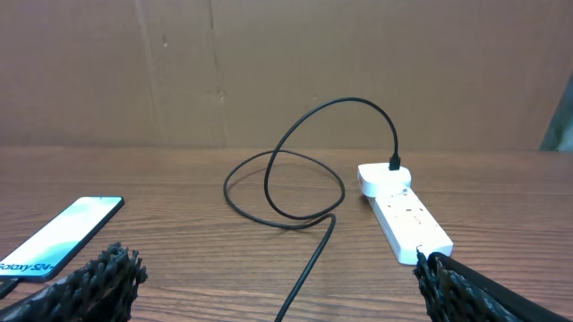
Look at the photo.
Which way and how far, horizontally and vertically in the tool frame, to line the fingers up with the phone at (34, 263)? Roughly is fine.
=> Go 29 cm left and 18 cm down.
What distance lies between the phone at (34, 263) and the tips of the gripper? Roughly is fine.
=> Distance is 38 cm.
